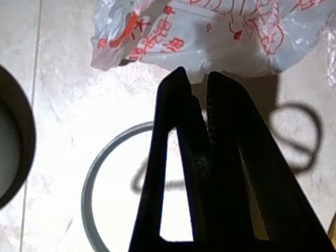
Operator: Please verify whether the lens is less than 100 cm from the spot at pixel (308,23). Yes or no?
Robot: Yes
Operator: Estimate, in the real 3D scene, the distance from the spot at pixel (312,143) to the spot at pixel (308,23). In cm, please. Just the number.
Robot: 19.1
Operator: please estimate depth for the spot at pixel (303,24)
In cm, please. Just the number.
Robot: 66.1
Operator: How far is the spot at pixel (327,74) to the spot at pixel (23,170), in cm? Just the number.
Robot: 49.2
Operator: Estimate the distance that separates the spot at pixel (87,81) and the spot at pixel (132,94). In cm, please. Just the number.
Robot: 7.2
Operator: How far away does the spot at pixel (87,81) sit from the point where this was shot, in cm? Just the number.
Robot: 76.2
